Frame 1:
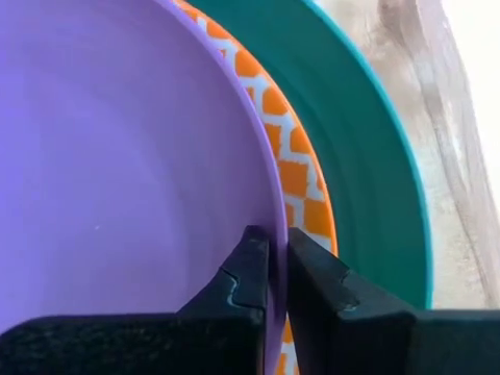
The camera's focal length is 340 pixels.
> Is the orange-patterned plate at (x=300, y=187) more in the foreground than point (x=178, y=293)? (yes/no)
Yes
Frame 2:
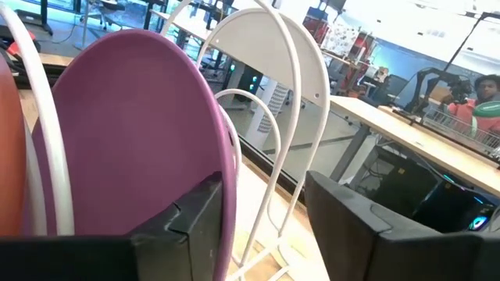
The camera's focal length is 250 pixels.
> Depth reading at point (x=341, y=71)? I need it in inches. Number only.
207.4
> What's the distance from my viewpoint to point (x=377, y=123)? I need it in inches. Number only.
62.2
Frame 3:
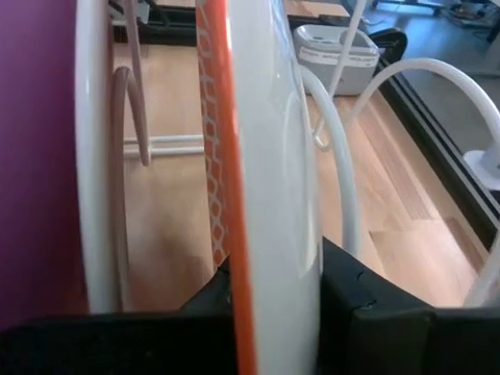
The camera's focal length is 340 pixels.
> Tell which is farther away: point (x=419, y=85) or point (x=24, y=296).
point (x=419, y=85)
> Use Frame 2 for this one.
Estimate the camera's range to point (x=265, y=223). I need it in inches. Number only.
13.1
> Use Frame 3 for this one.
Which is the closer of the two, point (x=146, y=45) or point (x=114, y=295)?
point (x=114, y=295)
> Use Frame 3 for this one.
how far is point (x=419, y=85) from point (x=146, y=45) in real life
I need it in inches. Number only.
85.4
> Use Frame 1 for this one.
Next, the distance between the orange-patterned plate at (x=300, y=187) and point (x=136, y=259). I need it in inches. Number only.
2.7
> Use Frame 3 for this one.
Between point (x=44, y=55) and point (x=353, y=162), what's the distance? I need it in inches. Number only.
11.2
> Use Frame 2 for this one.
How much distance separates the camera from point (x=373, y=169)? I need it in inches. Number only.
79.8
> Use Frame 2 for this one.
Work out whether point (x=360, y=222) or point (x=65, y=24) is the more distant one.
point (x=65, y=24)
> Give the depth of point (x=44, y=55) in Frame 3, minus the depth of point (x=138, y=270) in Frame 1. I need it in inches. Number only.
-2.4
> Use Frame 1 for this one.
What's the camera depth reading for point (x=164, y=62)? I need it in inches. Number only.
4.6
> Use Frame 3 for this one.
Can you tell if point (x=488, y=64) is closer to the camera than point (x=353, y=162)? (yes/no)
No
